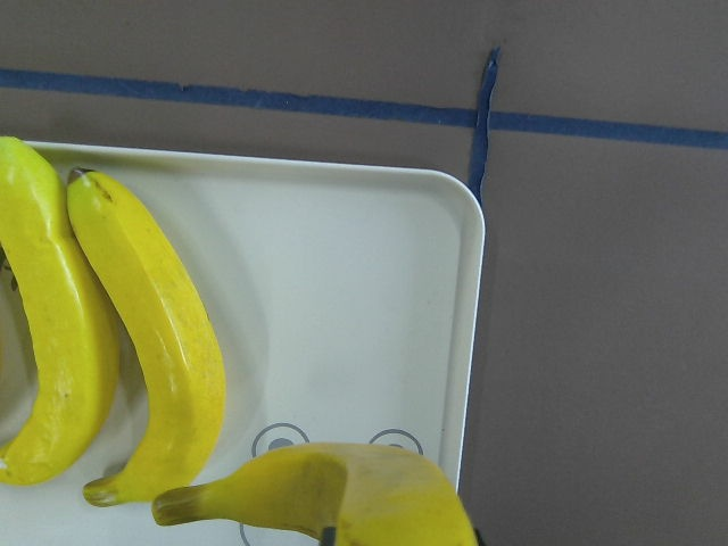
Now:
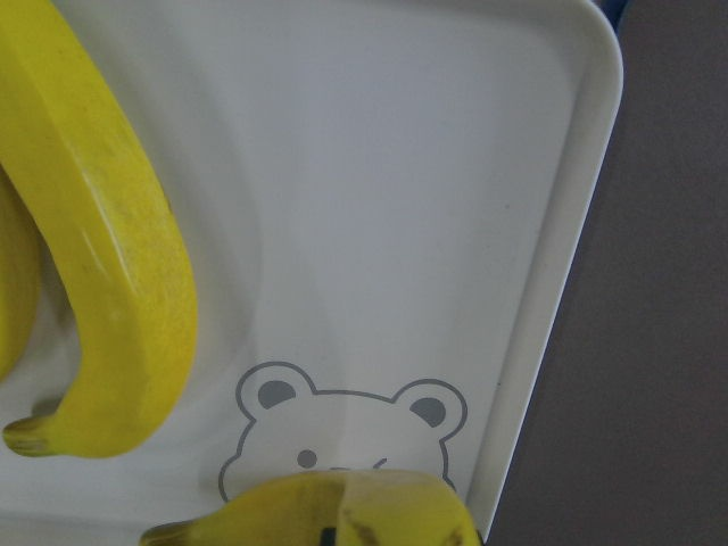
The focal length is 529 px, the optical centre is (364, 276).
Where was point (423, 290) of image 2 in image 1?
[379, 363]
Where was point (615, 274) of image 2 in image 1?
[511, 343]
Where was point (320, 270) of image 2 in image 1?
[307, 353]
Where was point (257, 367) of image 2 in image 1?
[267, 428]
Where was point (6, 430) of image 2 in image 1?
[85, 487]
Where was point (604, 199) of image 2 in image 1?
[492, 292]
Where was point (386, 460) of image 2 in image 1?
hidden
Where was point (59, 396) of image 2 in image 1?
[124, 460]
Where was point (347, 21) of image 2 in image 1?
[315, 198]
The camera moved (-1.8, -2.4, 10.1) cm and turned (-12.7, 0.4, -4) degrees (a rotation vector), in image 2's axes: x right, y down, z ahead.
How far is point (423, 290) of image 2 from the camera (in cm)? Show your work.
In image 1: (379, 363)
Lens distortion: small
With the camera's turn undone = (379, 363) rotated by (12.7, -0.4, 4) degrees = (373, 246)
Parallax in x = 373 - 423 = -50 px
Pixels from centre = 373 - 364 = 9 px
Depth = (focal length * move right - pixels from centre * move ahead) / parallax = (529 * (-1.8) - 9 * 10.1) / (-50) = (-952.2 - 90.9) / (-50) = -1043.1 / (-50) = 20.9 cm
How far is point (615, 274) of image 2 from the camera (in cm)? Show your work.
In image 1: (511, 343)
Lens distortion: small
With the camera's turn undone = (511, 343) rotated by (12.7, -0.4, 4) degrees = (505, 235)
Parallax in x = 505 - 615 = -110 px
Pixels from centre = 505 - 364 = 141 px
Depth = (focal length * move right - pixels from centre * move ahead) / parallax = (529 * (-1.8) - 141 * 10.1) / (-110) = (-952.2 - 1424.1) / (-110) = -2376.3 / (-110) = 21.6 cm
